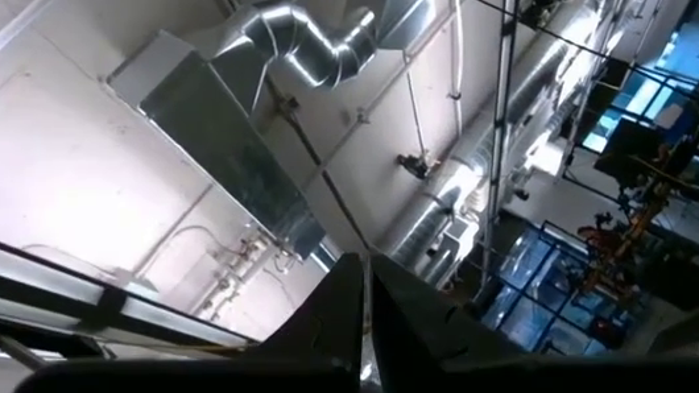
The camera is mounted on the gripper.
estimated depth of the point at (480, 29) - 3.44 m
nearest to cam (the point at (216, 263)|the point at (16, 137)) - the point at (16, 137)
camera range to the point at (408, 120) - 3.40 m
